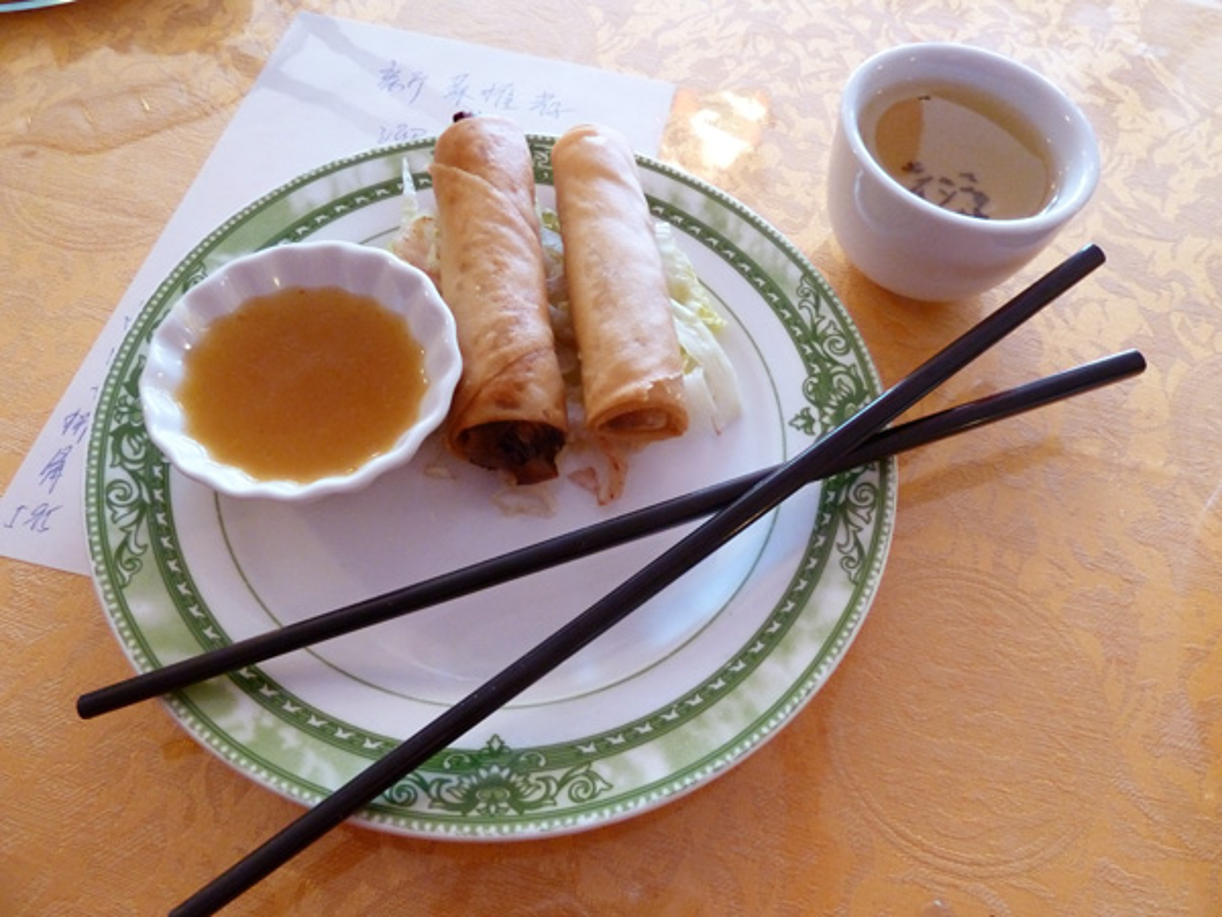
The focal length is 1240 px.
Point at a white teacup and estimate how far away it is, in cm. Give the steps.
Position in the image: (954, 168)
Opposite edges: (831, 217), (1084, 117)
Apparent span = √((1084 - 831)² + (217 - 117)²) = 272 px
True span ≈ 7.1 cm
Distance from the camera = focal length · true span / apparent span = 1240 · 7.1 / 272 = 32.4 cm
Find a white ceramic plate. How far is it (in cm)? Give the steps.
Position in the image: (453, 518)
Opposite edges: (104, 604), (893, 518)
Apparent span = √((893 - 104)² + (604 - 518)²) = 794 px
True span ≈ 17.6 cm
Distance from the camera = focal length · true span / apparent span = 1240 · 17.6 / 794 = 27.5 cm
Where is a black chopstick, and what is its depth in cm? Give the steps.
Position in the image: (591, 538)
Opposite edges: (78, 710), (1137, 359)
Apparent span = √((1137 - 78)² + (710 - 359)²) = 1116 px
True span ≈ 23.6 cm
Distance from the camera = focal length · true span / apparent span = 1240 · 23.6 / 1116 = 26.2 cm
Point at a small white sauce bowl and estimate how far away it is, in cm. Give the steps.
Position in the image: (271, 280)
Opposite edges: (141, 406), (447, 308)
Apparent span = √((447 - 141)² + (406 - 308)²) = 321 px
True span ≈ 7.7 cm
Distance from the camera = focal length · true span / apparent span = 1240 · 7.7 / 321 = 29.7 cm
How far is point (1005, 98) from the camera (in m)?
0.329
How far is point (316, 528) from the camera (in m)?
0.286
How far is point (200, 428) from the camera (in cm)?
28.6
